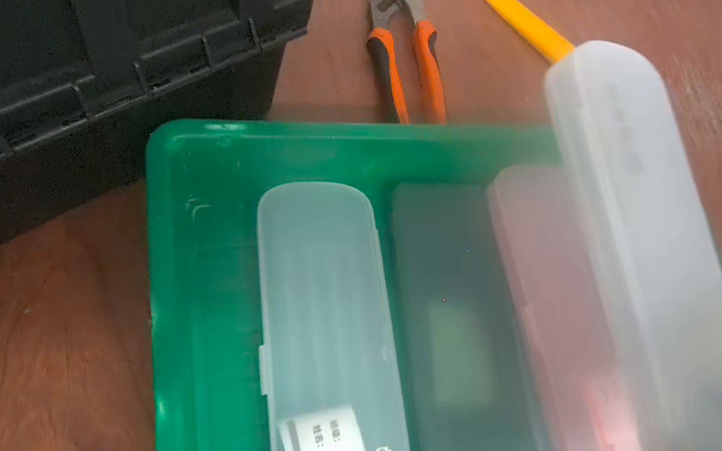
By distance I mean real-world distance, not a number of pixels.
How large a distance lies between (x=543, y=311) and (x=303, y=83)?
0.232 metres

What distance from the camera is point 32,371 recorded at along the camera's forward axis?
290 millimetres

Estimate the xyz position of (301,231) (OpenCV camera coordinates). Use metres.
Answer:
(-0.035, 0.004, 0.333)

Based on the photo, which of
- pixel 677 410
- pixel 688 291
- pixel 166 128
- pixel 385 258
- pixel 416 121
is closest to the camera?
pixel 677 410

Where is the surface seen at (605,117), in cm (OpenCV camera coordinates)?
(10.8, -4.4, 21.9)

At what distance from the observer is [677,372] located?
0.189 m

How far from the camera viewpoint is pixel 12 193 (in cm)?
27.0

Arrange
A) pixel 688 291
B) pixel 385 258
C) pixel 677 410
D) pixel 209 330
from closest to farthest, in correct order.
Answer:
1. pixel 677 410
2. pixel 688 291
3. pixel 209 330
4. pixel 385 258

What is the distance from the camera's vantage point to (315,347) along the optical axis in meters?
0.308

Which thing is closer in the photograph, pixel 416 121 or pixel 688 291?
pixel 688 291

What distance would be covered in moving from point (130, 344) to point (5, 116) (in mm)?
130

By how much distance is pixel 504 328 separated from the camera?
33.0cm

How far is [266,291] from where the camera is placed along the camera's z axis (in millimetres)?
314

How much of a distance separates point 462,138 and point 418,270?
3.38 inches

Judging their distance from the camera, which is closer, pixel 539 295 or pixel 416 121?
pixel 539 295

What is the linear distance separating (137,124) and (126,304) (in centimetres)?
9.7

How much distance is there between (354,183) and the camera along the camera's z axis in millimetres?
352

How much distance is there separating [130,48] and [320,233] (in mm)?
144

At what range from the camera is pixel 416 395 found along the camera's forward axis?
0.998ft

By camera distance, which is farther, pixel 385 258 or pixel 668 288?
pixel 385 258

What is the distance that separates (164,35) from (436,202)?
0.610 feet

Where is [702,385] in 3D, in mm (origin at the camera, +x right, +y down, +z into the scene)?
(136, 59, 190)

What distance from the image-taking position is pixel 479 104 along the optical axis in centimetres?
43.5
